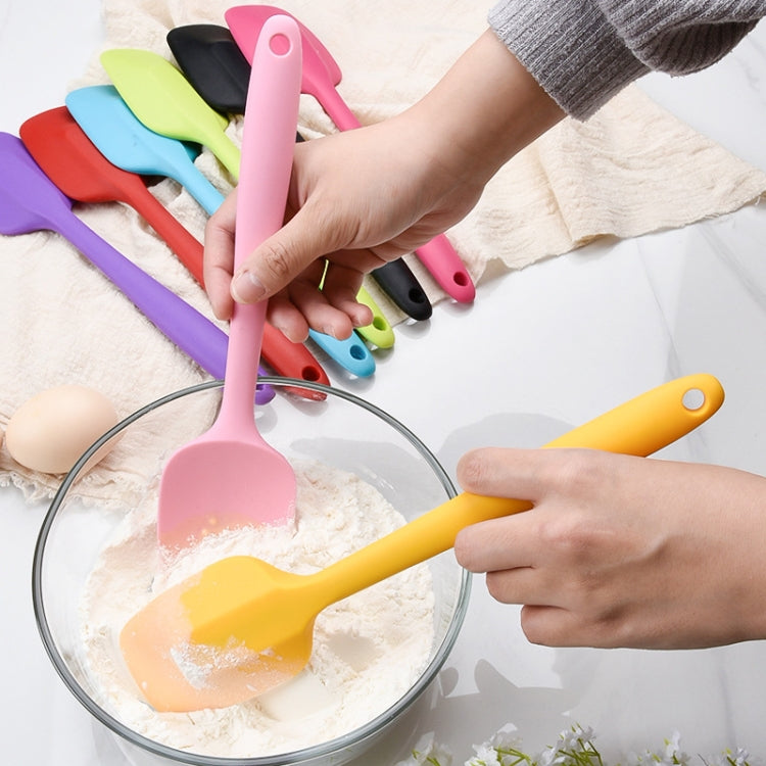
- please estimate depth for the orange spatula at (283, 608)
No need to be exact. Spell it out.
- Sixty-one centimetres
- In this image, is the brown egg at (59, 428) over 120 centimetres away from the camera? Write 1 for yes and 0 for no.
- 0
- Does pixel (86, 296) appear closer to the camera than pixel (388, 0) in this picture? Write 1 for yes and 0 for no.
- 1
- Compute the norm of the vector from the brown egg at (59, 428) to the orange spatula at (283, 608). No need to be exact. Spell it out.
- Fifteen centimetres
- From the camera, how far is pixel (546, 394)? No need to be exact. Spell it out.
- Seventy-six centimetres
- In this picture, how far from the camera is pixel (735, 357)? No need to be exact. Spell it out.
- Seventy-seven centimetres
